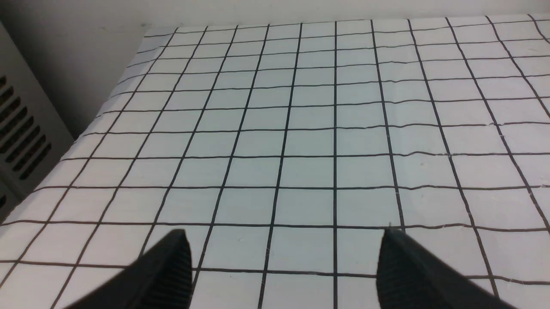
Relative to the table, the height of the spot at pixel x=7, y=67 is 2.9cm.
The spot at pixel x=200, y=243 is 0.0cm above the table.
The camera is 23.7cm above the table.
